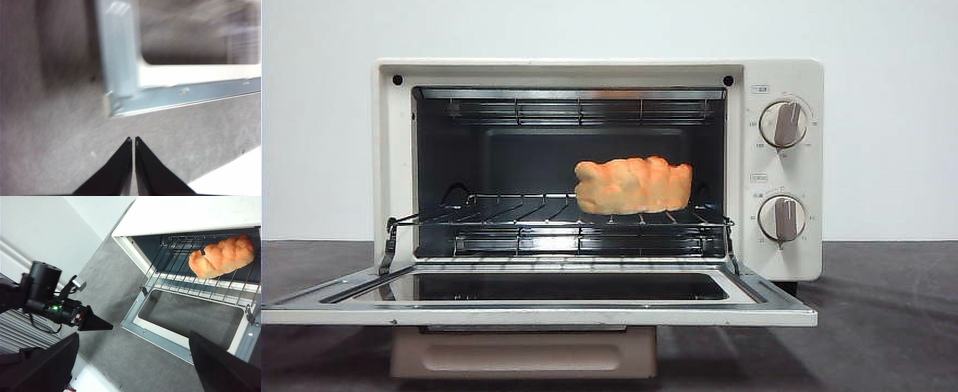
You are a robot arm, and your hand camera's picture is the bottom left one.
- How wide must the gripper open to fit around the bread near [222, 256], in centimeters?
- Something like 5 centimeters.
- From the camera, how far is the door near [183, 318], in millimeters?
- Close to 432 millimeters.
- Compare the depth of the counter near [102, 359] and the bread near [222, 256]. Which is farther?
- The counter lies farther out.
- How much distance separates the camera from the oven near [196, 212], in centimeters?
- About 28 centimeters.
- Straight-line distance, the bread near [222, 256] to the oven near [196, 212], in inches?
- Close to 3 inches.
